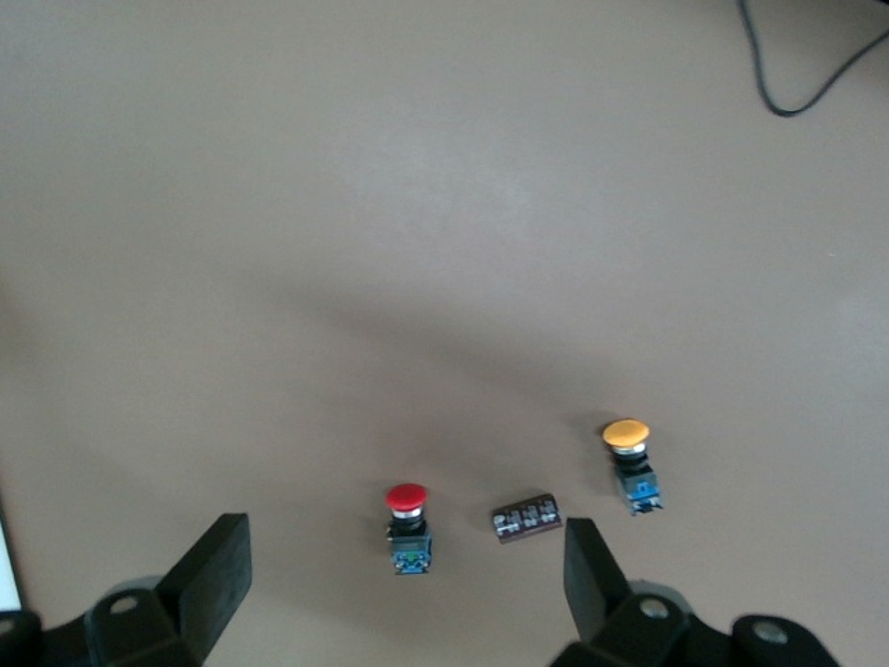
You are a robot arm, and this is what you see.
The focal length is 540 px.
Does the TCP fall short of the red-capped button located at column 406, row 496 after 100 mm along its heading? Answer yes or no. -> yes
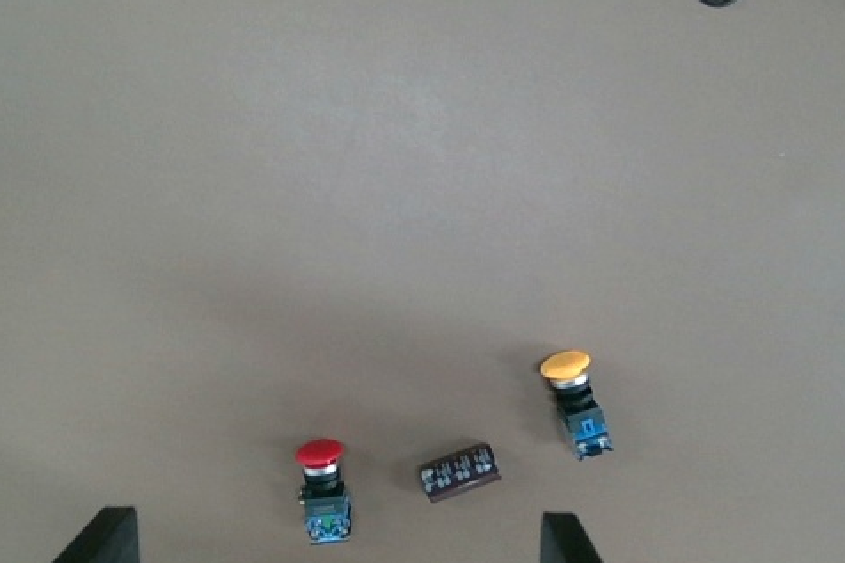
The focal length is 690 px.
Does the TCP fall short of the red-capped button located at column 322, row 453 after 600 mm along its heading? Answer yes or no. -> no
